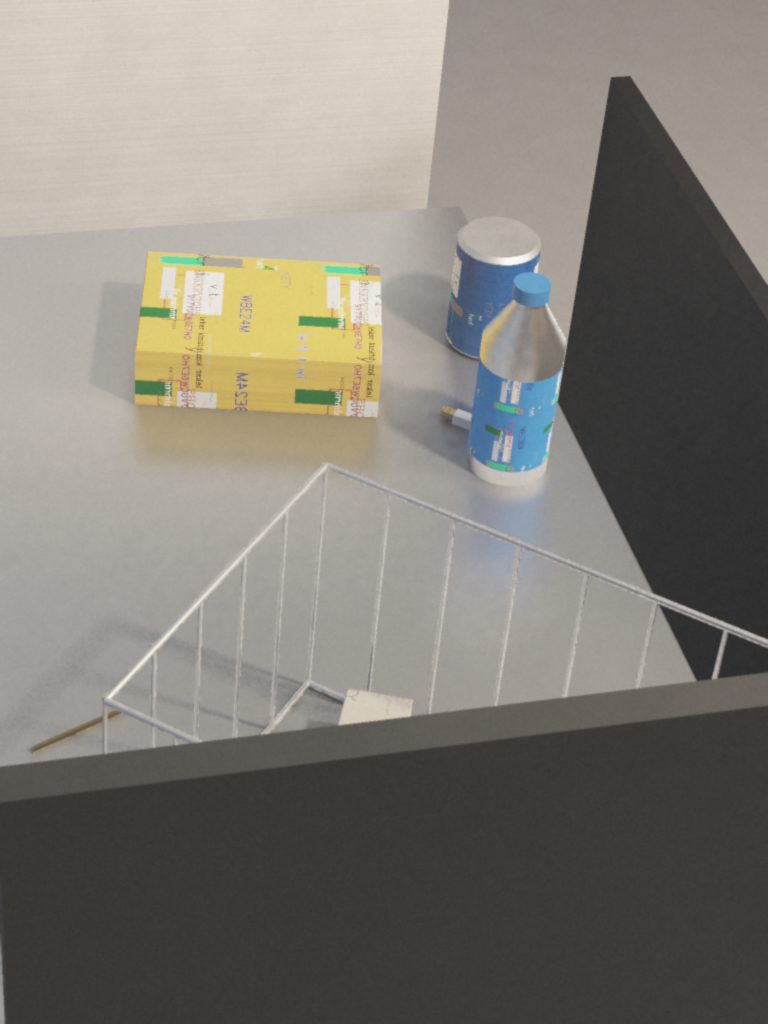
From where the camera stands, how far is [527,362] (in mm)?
1755

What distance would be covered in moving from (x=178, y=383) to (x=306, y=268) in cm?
17.6

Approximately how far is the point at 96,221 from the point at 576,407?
1.755 ft

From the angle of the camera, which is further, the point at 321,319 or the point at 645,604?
the point at 321,319

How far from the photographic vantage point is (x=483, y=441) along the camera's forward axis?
1.818 m

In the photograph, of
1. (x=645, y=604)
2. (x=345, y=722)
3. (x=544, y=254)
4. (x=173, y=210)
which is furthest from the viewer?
(x=544, y=254)

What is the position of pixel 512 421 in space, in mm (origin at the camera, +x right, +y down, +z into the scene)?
(105, -74, 1792)

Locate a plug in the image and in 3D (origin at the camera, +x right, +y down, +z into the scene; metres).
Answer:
[457, 417], at (0.063, -0.081, 1.887)

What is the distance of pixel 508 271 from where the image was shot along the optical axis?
190.5 cm

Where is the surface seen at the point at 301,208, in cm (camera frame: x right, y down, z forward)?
(-8.6, -31.6, 228.8)

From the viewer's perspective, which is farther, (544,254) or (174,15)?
(544,254)

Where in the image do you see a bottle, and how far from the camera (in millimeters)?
[517, 387], 1770 millimeters

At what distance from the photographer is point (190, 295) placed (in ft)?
6.266

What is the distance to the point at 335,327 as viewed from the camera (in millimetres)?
1890

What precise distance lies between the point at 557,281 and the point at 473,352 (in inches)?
49.27

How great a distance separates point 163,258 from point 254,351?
0.157 m

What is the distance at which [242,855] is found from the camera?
3.144 ft

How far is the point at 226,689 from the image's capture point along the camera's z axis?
1.626 metres

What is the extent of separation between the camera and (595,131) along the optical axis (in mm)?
3528
